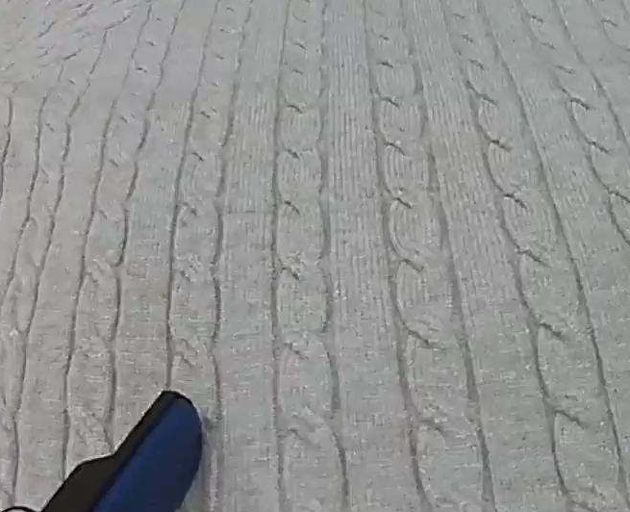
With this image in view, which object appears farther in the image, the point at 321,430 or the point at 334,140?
the point at 334,140

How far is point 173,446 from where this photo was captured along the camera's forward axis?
0.097 metres

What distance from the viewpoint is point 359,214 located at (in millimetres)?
133

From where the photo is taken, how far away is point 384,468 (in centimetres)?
9.8

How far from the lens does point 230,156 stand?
152 mm

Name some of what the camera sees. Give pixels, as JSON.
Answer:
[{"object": "beige cable-knit sweater", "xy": [454, 147]}]

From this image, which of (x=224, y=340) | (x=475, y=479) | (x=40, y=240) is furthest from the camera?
(x=40, y=240)

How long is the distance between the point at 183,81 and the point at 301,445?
0.121 metres

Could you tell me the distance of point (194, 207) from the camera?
0.468 feet

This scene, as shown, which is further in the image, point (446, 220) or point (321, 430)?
point (446, 220)

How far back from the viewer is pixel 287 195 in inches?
5.52

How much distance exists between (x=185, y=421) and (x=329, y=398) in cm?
2.7

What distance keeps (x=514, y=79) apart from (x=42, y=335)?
0.458 ft

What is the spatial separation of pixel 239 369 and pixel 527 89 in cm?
10.6

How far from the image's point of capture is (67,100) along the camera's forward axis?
18.0 cm

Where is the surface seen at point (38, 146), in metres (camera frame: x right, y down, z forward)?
(-0.086, -0.032, 0.167)

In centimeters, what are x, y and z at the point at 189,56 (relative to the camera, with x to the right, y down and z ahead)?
(-4.3, -6.4, 18.6)

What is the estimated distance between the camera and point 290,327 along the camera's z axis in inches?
4.67
